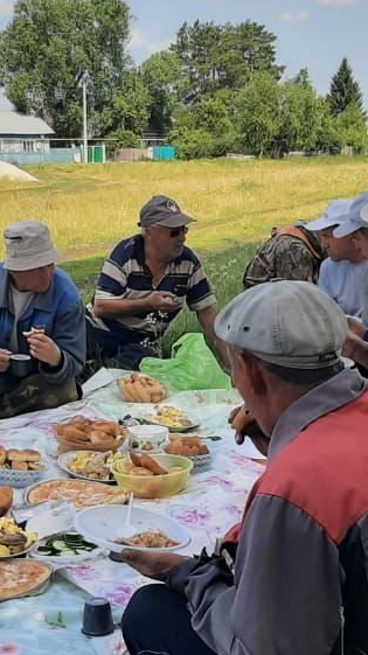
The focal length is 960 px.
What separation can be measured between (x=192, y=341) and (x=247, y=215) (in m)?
18.3

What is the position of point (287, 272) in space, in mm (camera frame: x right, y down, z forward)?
(575, -295, 5416)

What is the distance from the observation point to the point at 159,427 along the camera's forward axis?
15.9ft

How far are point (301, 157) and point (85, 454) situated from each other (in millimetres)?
62243

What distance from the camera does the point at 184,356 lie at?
6.33 meters

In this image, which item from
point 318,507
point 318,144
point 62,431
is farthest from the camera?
point 318,144

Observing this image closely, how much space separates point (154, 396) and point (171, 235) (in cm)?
114

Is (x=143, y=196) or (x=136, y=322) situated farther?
(x=143, y=196)

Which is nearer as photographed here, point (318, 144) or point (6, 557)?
point (6, 557)

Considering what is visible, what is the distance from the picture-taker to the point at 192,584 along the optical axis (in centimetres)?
253

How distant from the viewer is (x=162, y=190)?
3208cm

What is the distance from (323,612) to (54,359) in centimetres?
365

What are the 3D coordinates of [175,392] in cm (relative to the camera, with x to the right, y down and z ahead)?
(-5, 42, 609)

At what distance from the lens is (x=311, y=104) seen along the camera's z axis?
243 feet

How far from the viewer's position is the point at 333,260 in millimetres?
6048

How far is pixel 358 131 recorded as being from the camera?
79383 mm

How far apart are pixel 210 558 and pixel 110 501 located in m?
1.52

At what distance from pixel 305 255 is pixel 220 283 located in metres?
5.48

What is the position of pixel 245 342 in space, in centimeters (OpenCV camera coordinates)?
(14, 4, 226)

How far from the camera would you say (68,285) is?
19.1 feet

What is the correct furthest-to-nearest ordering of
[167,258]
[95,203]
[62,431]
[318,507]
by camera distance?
[95,203]
[167,258]
[62,431]
[318,507]

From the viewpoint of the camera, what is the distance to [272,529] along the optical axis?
81.0 inches

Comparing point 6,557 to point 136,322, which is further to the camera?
point 136,322
